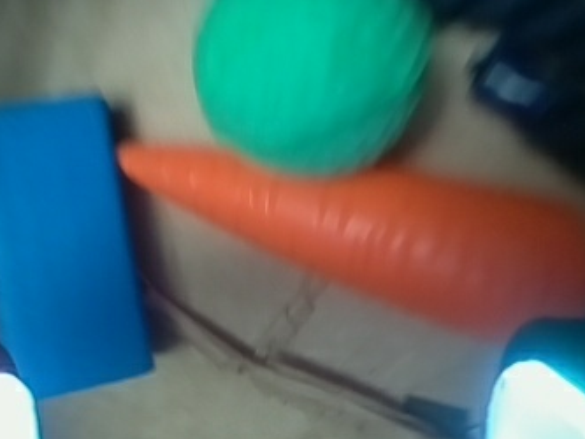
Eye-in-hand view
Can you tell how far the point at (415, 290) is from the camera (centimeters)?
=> It's about 10.7 centimeters away.
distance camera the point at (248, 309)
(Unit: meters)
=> Roughly 0.131 meters.
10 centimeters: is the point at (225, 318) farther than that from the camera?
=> yes
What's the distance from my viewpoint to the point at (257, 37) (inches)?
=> Looks like 3.4 inches.
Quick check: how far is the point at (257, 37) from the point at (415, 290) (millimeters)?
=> That's roughly 53 millimeters.
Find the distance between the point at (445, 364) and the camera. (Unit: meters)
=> Roughly 0.125 meters from the viewpoint.
